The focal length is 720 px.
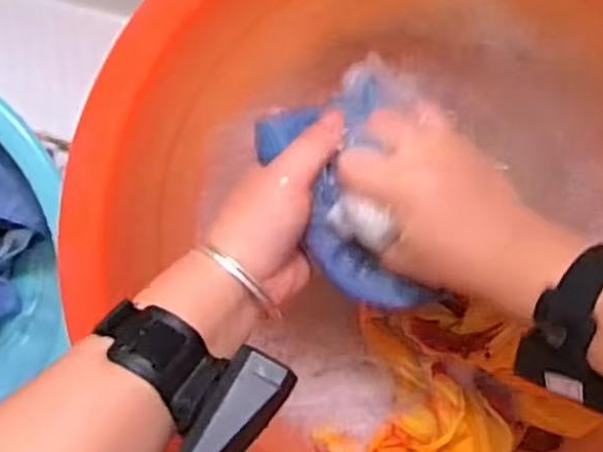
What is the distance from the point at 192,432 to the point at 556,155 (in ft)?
1.132

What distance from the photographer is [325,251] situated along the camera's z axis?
0.425 metres

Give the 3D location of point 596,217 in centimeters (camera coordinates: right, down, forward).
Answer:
(23.4, -0.7, 53.5)

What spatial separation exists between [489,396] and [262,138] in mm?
264

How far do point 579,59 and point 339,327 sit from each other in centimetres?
26.9

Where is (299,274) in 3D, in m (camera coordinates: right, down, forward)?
(0.002, 0.028, 0.428)

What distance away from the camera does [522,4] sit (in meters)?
0.503

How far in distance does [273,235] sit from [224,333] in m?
0.058

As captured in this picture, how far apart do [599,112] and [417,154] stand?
0.685ft

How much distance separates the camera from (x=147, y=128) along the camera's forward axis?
46.6 centimetres

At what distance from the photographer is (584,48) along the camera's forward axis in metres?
0.503

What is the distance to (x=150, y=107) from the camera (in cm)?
45.7

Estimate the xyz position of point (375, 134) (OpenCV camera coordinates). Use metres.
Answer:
(0.044, -0.052, 0.405)

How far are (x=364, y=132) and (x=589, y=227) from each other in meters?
0.237

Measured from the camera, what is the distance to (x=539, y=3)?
0.497 metres

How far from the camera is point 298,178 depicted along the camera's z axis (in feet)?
1.316

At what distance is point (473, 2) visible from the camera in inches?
20.25

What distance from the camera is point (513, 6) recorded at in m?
0.507
